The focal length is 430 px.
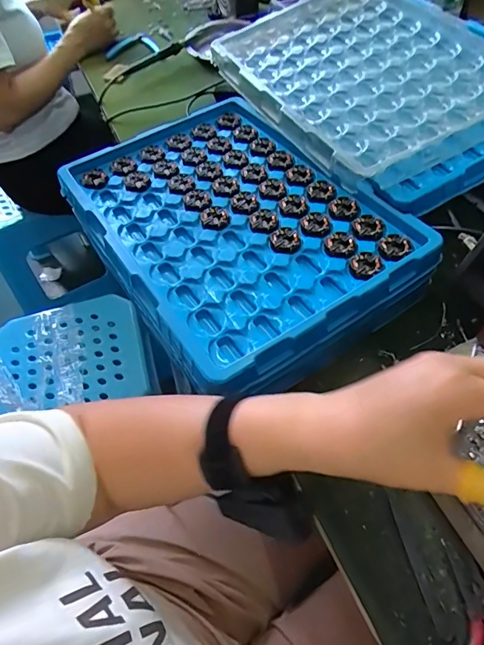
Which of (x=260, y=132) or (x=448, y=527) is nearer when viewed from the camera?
(x=448, y=527)

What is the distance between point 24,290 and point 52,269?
25.5 cm

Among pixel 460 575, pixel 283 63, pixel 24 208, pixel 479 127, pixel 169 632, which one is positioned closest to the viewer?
pixel 169 632

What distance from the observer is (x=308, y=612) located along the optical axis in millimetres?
481

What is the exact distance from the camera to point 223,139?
0.554 m

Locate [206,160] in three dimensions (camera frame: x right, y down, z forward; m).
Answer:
(-0.043, -0.201, 0.528)

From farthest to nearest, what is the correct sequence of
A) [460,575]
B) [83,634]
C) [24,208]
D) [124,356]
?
[24,208]
[124,356]
[460,575]
[83,634]

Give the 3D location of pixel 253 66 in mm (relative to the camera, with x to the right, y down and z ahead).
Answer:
(16, -358, 597)

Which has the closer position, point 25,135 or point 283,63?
point 283,63

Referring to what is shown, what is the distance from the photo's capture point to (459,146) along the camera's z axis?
45.5 centimetres

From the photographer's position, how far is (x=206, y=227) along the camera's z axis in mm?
462

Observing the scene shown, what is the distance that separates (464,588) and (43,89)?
1005mm

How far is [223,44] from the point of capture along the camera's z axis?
2.022 feet

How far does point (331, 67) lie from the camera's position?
0.571 m

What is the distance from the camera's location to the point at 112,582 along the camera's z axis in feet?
0.907

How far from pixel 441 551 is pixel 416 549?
0.060 feet

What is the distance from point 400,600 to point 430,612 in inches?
0.80

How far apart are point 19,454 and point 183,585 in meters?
0.257

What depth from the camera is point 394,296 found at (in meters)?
0.413

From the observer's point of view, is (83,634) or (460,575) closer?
(83,634)

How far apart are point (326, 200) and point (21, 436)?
37.3 cm

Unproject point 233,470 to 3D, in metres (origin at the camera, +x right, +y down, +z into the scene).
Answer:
(-0.005, 0.095, 0.274)

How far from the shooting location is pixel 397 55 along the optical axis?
1.839 ft
